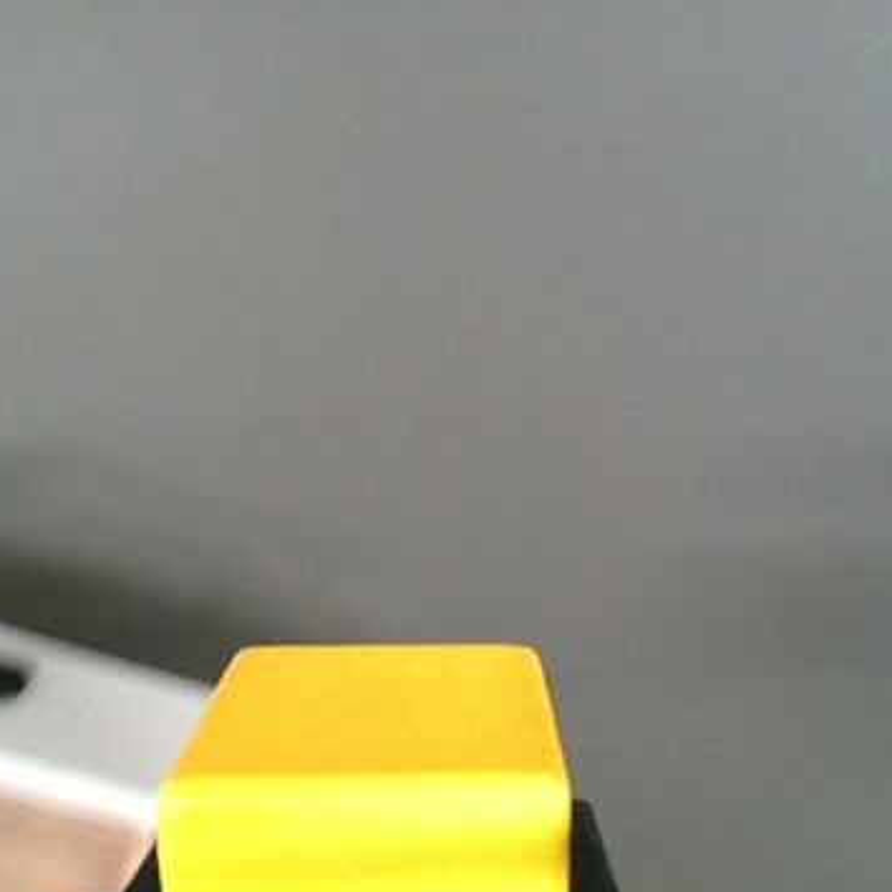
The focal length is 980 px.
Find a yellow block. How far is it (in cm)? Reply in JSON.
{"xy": [366, 800], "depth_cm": 11.7}
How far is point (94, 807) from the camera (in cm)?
29.8
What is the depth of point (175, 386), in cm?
44.7
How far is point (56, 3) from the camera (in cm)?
40.2
